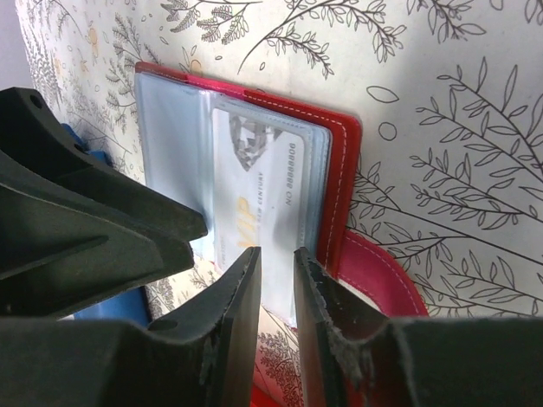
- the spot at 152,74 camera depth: 21.2 cm
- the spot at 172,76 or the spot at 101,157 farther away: the spot at 101,157
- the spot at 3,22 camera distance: 45.0 cm
